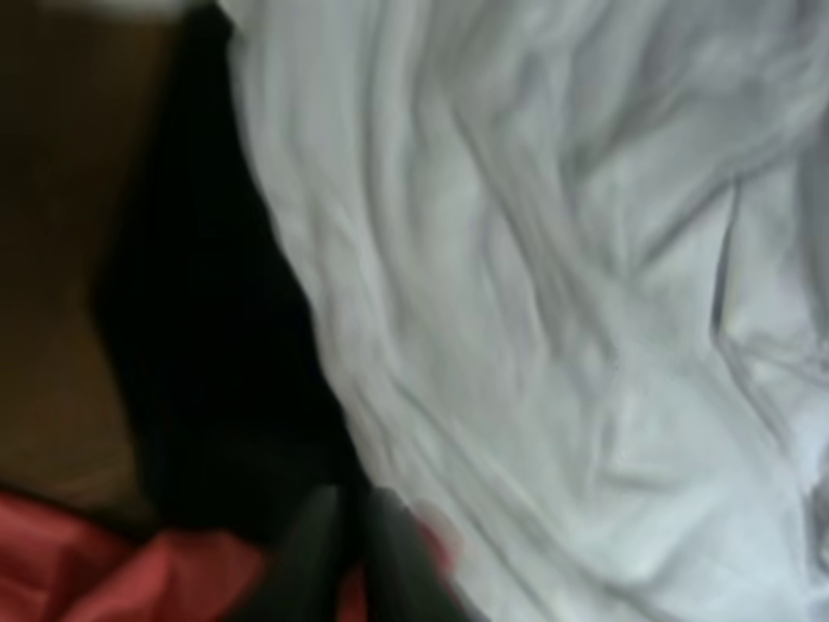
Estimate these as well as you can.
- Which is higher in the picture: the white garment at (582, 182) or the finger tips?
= the white garment at (582, 182)
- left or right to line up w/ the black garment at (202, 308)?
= left
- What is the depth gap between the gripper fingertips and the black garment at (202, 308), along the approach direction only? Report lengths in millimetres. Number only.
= 97
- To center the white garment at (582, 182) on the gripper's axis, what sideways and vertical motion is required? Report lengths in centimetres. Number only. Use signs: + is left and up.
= [-6.1, 4.0]
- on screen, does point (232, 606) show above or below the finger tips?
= below
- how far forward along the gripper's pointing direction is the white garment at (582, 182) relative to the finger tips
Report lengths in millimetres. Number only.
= 77
